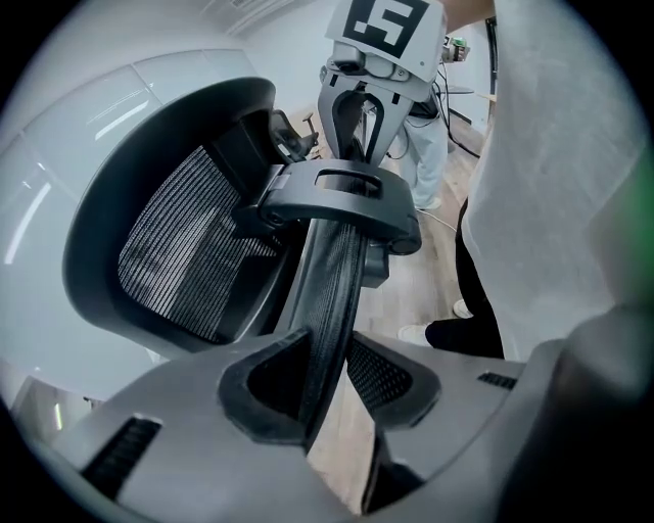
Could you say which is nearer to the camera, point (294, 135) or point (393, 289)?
point (393, 289)

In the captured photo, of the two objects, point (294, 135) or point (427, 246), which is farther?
point (294, 135)

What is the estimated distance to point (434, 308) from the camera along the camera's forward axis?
2.389 ft

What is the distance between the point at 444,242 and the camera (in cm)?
87.3

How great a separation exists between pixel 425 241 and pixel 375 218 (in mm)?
1016

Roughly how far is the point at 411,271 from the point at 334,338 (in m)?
0.934

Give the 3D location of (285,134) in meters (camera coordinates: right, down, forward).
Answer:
(-0.448, -1.327, 1.342)

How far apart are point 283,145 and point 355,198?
1.869m

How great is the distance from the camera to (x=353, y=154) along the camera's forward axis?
0.591 feet

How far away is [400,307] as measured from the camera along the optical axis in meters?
0.808

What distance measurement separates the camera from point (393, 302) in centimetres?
83.4

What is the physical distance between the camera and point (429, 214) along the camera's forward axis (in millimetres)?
1005

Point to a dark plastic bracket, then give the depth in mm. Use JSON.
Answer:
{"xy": [342, 200], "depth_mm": 126}

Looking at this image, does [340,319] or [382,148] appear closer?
[340,319]

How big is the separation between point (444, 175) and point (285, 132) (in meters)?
1.634

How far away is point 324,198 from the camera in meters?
0.127

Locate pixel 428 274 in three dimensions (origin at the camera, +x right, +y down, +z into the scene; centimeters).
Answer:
(60.5, 9.1, 82.9)

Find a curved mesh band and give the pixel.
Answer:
(331, 286)

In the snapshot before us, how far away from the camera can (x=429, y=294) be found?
77.5 cm
